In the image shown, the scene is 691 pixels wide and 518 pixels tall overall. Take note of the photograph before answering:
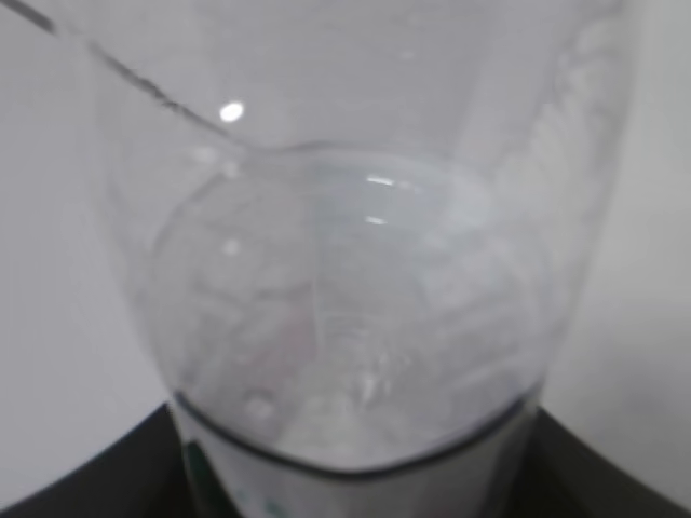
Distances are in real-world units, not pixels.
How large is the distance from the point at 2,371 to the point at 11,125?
0.476ft

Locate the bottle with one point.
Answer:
[346,303]

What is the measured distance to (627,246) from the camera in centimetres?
25.7

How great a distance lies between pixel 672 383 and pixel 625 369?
0.82 inches

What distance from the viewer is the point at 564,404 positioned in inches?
9.58

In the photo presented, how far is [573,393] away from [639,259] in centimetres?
6.9

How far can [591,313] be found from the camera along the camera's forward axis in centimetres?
25.6

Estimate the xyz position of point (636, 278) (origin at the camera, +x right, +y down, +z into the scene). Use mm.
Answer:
(133, 17, 245)

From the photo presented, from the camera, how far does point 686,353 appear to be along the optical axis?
209 millimetres

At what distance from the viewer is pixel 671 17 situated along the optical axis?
317 millimetres

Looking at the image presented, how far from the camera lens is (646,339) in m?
0.226

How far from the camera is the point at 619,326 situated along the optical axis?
0.787ft

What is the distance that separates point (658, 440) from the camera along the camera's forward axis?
0.200 m

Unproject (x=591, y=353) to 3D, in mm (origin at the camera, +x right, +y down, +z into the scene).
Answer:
(112, 51, 245)

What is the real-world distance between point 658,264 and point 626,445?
0.265 ft
